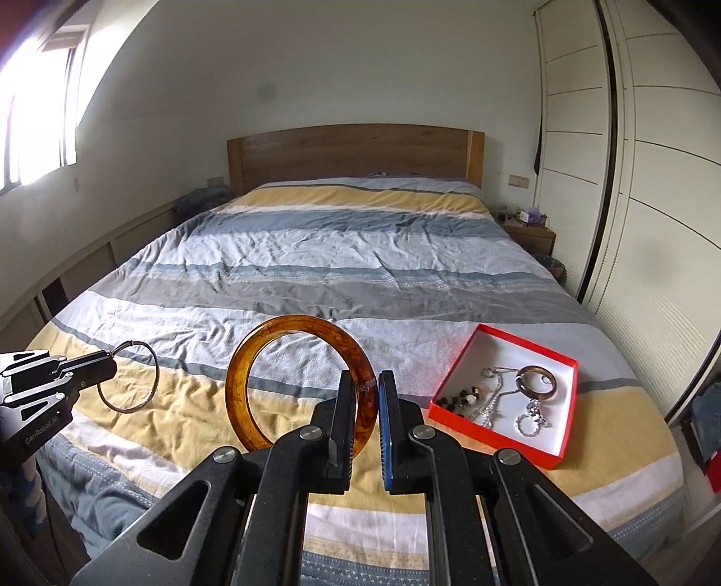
Which one is less deep in the scene, pixel (290, 248) or the wooden headboard at pixel (351, 153)?
[A] pixel (290, 248) [B] the wooden headboard at pixel (351, 153)
Answer:
[A] pixel (290, 248)
Which one is less deep in the scene, the nightstand at pixel (529, 234) or the open red box at pixel (491, 436)?
[A] the open red box [B] the nightstand
Answer:
[A] the open red box
Which one is less deep in the scene, pixel (495, 171) or pixel (385, 209)?
[A] pixel (385, 209) [B] pixel (495, 171)
Answer:
[A] pixel (385, 209)
Which one is less deep in the scene, pixel (221, 347) or pixel (504, 170)?
[A] pixel (221, 347) [B] pixel (504, 170)
Answer:
[A] pixel (221, 347)
Which one is less deep in the scene, pixel (231, 508) or pixel (547, 290)?
[A] pixel (547, 290) [B] pixel (231, 508)
Answer:
[B] pixel (231, 508)
